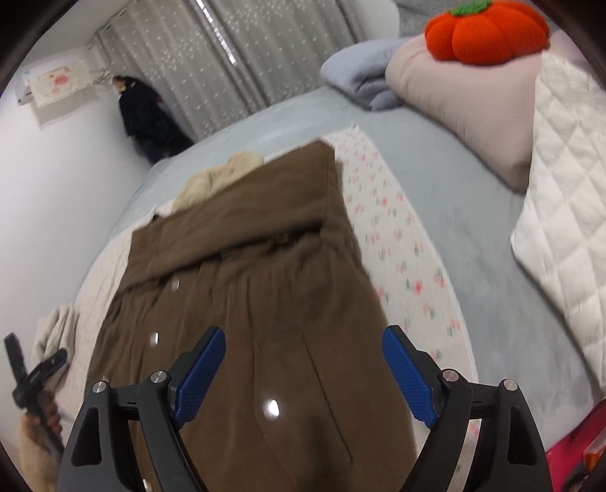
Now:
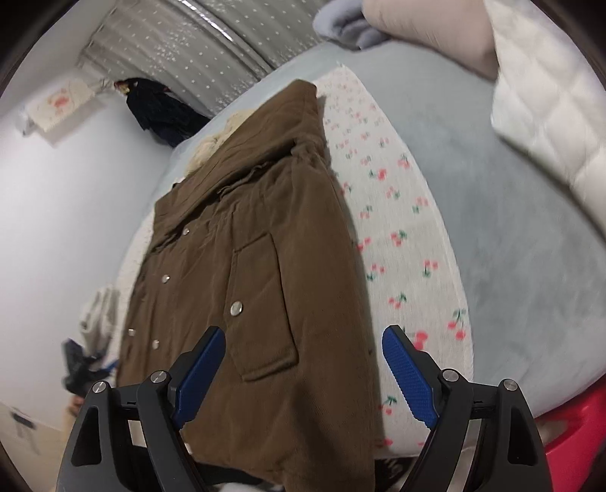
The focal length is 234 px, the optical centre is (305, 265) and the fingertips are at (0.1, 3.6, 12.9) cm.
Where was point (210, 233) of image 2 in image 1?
[215, 304]
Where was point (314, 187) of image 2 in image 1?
[354, 293]
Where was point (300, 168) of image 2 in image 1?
[337, 264]
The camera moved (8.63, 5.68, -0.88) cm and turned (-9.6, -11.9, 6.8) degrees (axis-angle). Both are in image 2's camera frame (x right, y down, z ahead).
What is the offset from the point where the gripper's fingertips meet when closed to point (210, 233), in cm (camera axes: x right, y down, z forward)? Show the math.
In image 1: (215, 304)
Lens distortion: small
Without the rotation = (215, 304) rotated by (9.6, 11.9, -6.8) degrees = (271, 270)
Disparity in x = 271 - 210 = 61 px
Pixels from centre = 271 - 305 = -34 px
Depth = (focal length × move right - pixels from centre × move ahead) / disparity = (234 × 8.63 - (-34) × (-0.88)) / 61 = (2019.42 - 29.92) / 61 = 1989.5 / 61 = 32.6 cm
Right of the camera ≈ -14.3 cm
Down from the camera ≈ -4.9 cm
From the fingertips = (right, down, depth) - fingertips = (-14.3, -4.9, 32.6) - (0.1, 3.6, 12.9) = (-14.4, -8.5, 19.7) cm
Between the fingers? no
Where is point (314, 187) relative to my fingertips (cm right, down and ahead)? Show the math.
In image 1: (354, 293)
Lens distortion: small
Without the rotation = (354, 293) rotated by (9.6, 11.9, -6.8) degrees = (408, 245)
Disparity in x = 408 - 314 = 94 px
Pixels from centre = 408 - 305 = 103 px
Depth = (focal length × move right - pixels from centre × move ahead) / disparity = (234 × 8.63 - 103 × (-0.88)) / 94 = (2019.42 - (-90.64)) / 94 = 2110.06 / 94 = 22.4 cm
Right of the camera ≈ 0.8 cm
Down from the camera ≈ -7.8 cm
From the fingertips = (right, down, depth) - fingertips = (0.8, -7.8, 22.4) - (0.1, 3.6, 12.9) = (0.7, -11.4, 9.5) cm
Between the fingers? no
